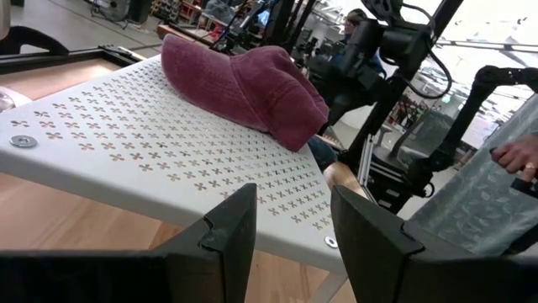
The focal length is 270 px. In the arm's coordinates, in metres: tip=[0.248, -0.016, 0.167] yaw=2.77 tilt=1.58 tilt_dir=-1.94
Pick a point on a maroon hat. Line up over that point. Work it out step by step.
Maroon hat: pixel (249, 87)
Where the gripper would land: (251, 280)
Gap right in the image ~ -0.043 m
Gap up in the image ~ 0.200 m
Image right, in the arm's axes = (cos(yaw), sin(yaw)) = (cos(2.77), sin(2.77)) = (-0.932, 0.363)
Image up, in the arm's axes = (-sin(yaw), cos(yaw)) = (-0.363, -0.932)
Move = gap right * image right + gap up * image up = -0.043 * (-0.932, 0.363) + 0.200 * (-0.363, -0.932) = (-0.033, -0.202) m
Target = tip + move = (0.248, -0.016) + (-0.033, -0.202) = (0.215, -0.218) m
Length of the move = sqrt((-0.033)**2 + (-0.202)**2) = 0.205 m
Lined up already (within 0.02 m)? 0.205 >= 0.02, so no
